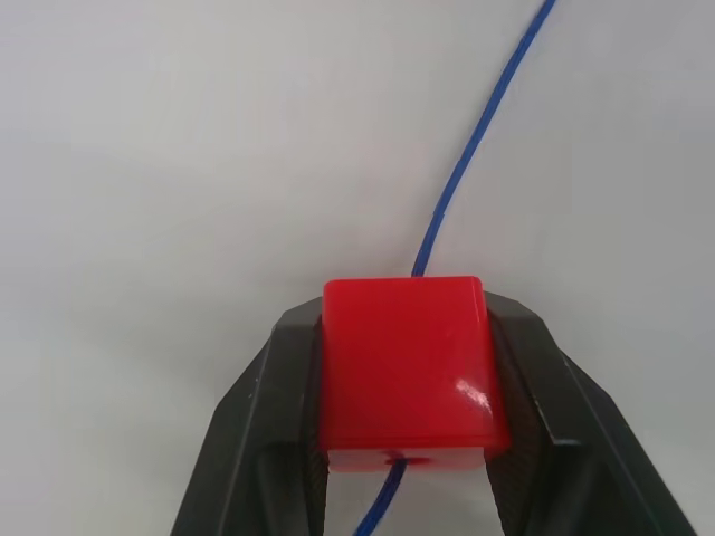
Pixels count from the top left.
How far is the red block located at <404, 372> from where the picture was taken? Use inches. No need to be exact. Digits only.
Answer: 3
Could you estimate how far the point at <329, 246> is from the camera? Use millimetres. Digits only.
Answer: 114
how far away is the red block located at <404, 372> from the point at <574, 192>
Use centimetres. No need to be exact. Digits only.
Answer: 7
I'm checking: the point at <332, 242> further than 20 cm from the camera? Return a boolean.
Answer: False
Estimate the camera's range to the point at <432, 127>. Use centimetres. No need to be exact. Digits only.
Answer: 12
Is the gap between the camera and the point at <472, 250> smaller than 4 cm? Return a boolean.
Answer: False
